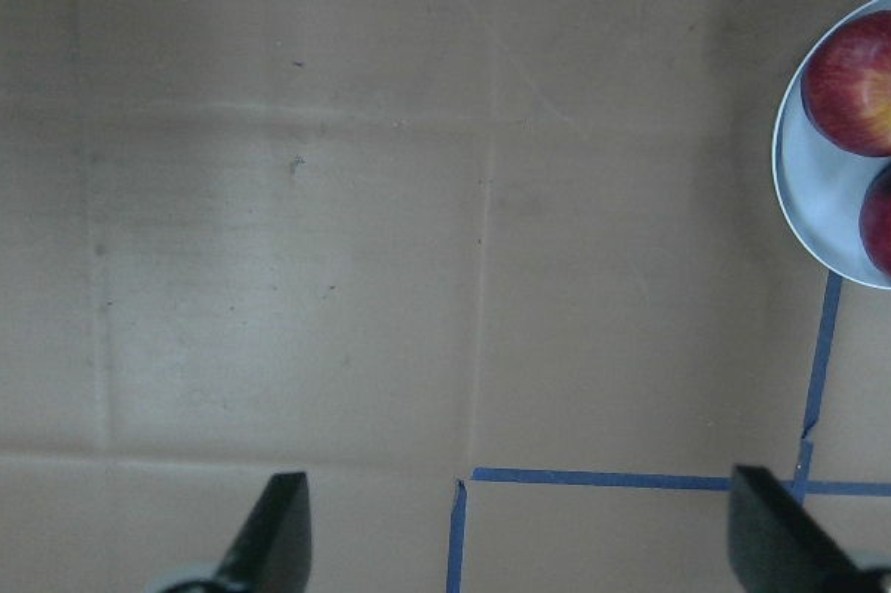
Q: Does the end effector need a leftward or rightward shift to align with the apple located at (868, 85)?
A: right
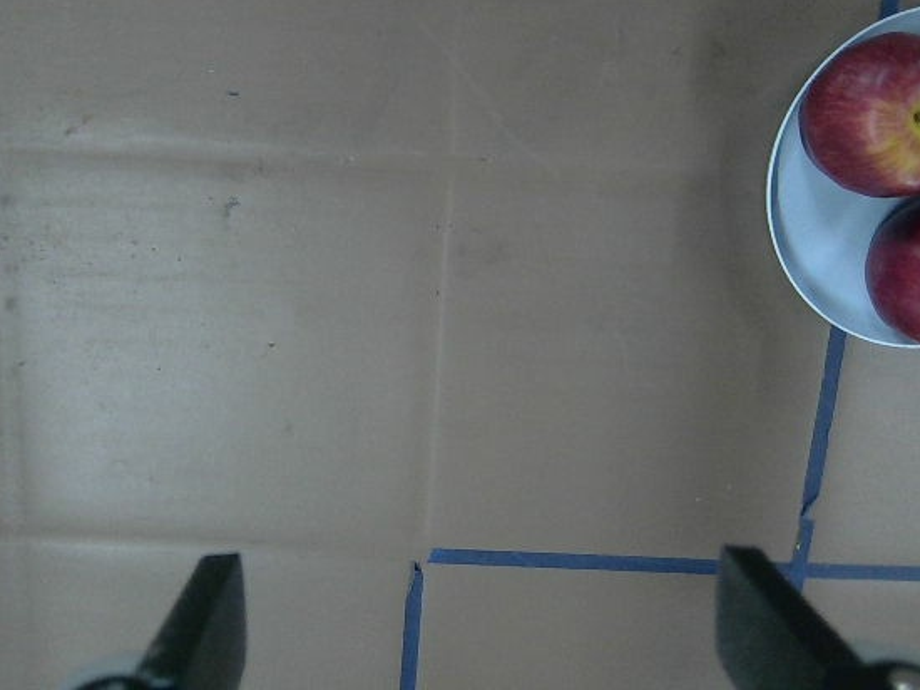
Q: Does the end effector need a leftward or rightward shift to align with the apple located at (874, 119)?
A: right
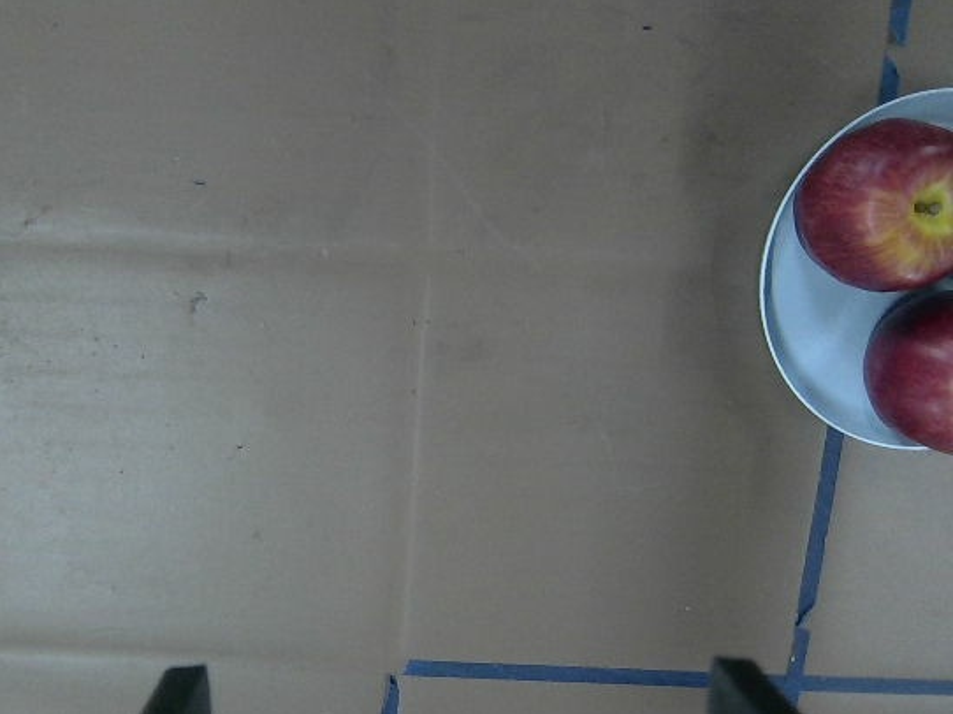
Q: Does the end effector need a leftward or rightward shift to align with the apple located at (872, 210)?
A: right
